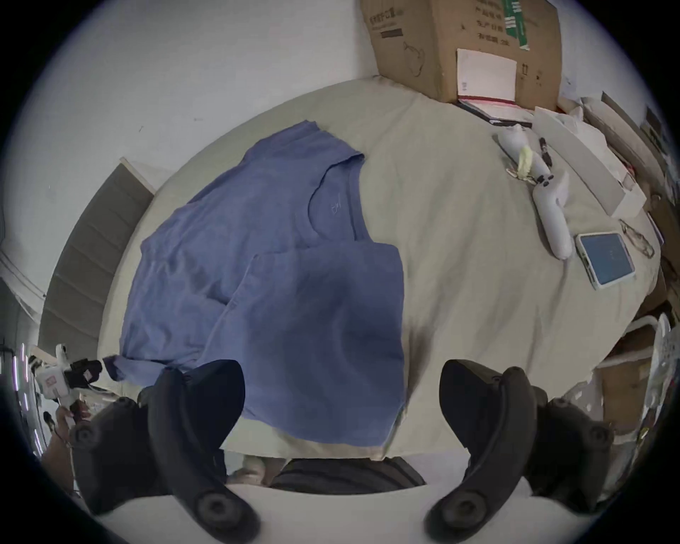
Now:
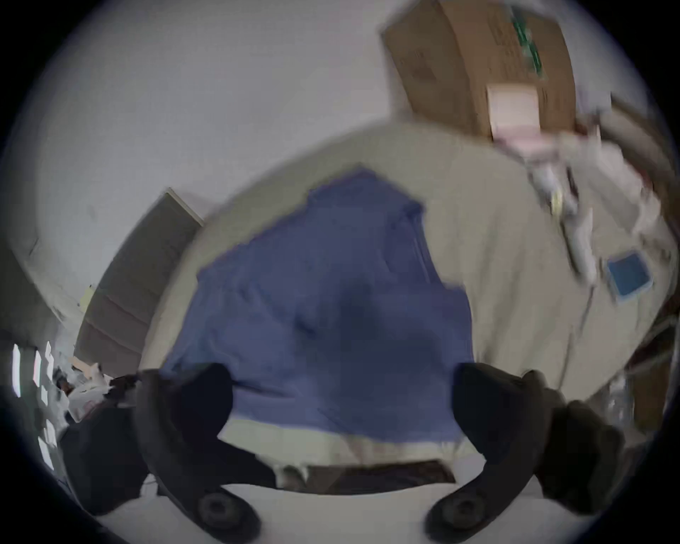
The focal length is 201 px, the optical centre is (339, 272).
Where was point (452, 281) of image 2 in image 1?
[384, 240]
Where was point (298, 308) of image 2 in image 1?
[216, 275]
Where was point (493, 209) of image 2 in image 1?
[447, 164]
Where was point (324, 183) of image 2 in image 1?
[267, 141]
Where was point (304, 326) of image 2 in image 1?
[219, 294]
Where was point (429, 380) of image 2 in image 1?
[345, 364]
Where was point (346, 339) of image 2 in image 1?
[256, 309]
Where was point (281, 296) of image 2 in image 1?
[203, 263]
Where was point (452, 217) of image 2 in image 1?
[395, 170]
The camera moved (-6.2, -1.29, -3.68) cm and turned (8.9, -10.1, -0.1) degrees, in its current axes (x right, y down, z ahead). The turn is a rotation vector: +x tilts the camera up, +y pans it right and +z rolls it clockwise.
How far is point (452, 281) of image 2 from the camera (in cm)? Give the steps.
In image 1: (384, 240)
Lens distortion: too large to triangulate
Depth ~ 23.2 cm
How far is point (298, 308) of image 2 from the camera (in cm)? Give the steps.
In image 1: (216, 275)
Lens distortion: too large to triangulate
Depth ~ 30.9 cm
